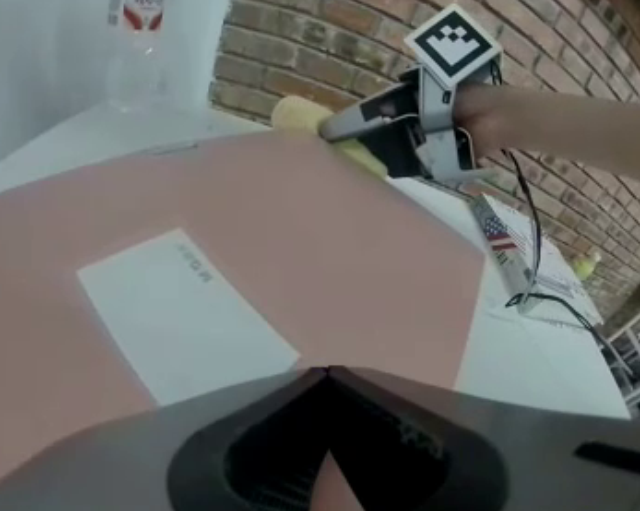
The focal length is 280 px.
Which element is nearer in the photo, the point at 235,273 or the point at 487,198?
the point at 235,273

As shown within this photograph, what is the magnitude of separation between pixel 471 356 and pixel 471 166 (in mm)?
178

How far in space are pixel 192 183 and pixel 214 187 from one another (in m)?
0.014

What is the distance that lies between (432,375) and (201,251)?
0.133 metres

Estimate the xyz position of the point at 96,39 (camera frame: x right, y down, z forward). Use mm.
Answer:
(-277, -261, 230)

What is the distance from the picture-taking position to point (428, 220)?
9.15 inches

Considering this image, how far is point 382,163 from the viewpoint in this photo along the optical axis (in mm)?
295

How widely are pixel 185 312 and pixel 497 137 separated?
281 millimetres

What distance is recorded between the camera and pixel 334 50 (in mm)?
479

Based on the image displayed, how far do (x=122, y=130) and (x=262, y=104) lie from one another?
35.8cm

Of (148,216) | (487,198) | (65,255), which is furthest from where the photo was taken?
(487,198)

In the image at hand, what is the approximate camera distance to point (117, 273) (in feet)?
0.343

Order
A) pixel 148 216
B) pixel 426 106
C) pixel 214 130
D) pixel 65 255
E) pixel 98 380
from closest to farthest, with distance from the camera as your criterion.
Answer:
pixel 98 380 → pixel 65 255 → pixel 148 216 → pixel 426 106 → pixel 214 130

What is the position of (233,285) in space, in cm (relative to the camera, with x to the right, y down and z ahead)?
(-4.0, 1.4, 12.5)

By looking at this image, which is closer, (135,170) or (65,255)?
(65,255)

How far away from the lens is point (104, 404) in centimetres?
7.3

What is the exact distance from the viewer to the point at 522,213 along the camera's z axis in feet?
2.481

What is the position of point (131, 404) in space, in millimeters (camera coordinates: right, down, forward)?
(-65, 53, 81)

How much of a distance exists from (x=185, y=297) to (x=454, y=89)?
0.252 m

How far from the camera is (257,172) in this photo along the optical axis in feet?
0.627

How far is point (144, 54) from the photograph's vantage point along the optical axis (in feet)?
0.852

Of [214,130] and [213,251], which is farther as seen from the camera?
[214,130]

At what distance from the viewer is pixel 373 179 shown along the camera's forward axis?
254 millimetres
